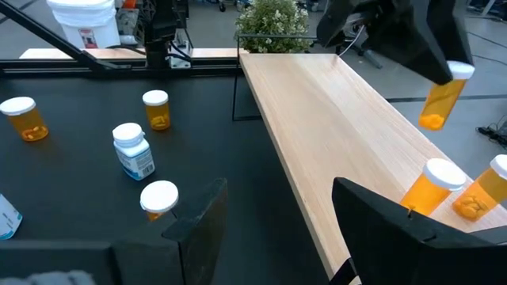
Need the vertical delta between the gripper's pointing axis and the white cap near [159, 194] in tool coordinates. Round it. down 11 cm
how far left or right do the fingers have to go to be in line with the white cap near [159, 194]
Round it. left 13 cm
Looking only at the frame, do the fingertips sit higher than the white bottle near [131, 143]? no
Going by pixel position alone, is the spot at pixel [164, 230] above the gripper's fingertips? no
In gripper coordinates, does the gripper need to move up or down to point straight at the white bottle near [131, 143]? down
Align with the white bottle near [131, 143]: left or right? left
